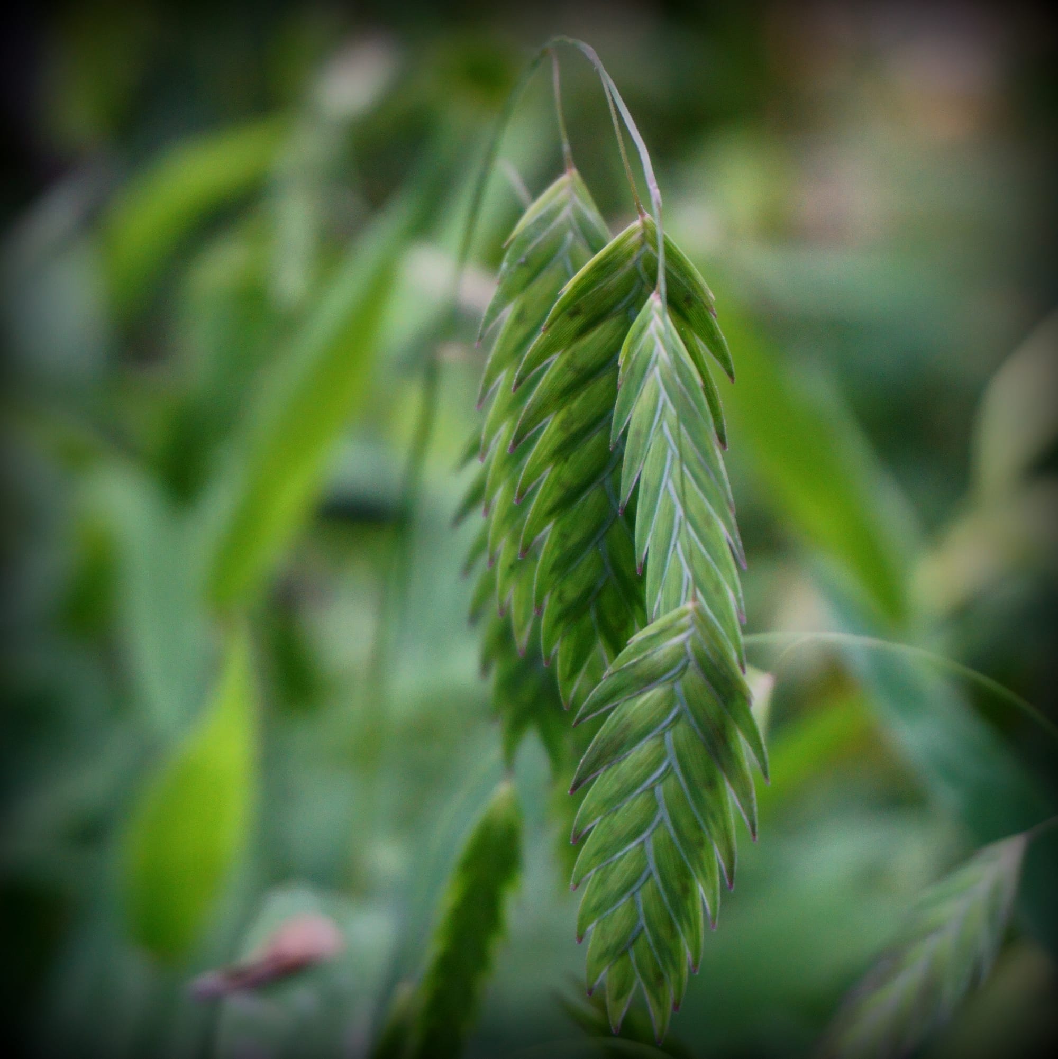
I'd like the distance from the camera to the blurred green leaf at 306,407.
about 15.9 cm
How far does the green stem at 636,140 sit from the blurred green leaf at 306,407?
about 8.7 cm
Depth of the green stem at 636,140 from the viewer?
about 7.8 cm
